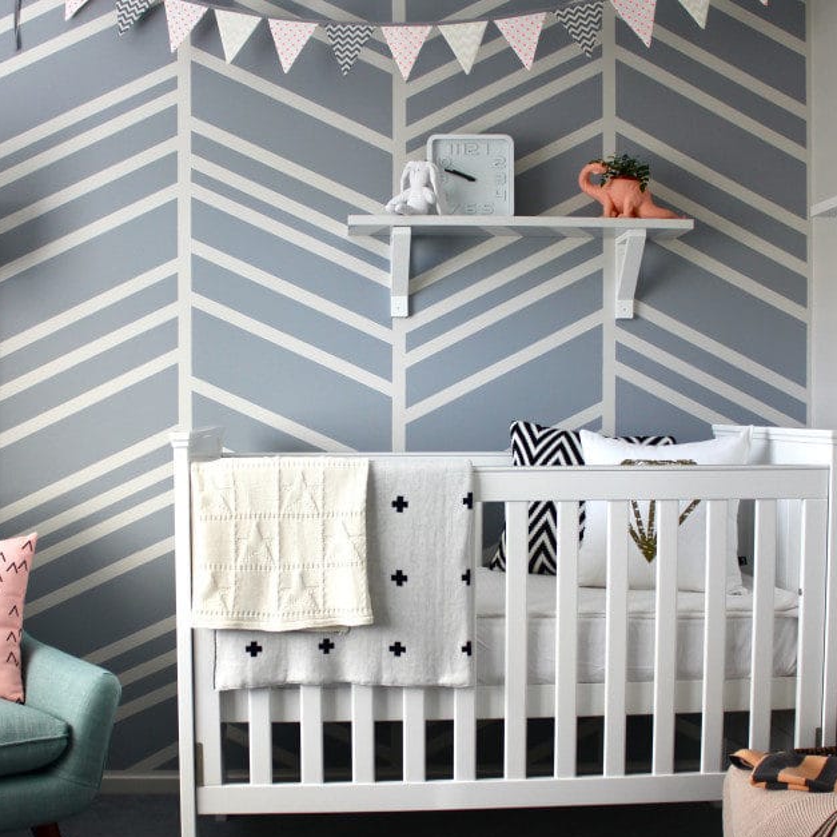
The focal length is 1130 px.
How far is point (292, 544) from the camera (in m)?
1.947
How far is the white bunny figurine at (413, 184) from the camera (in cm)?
256.2
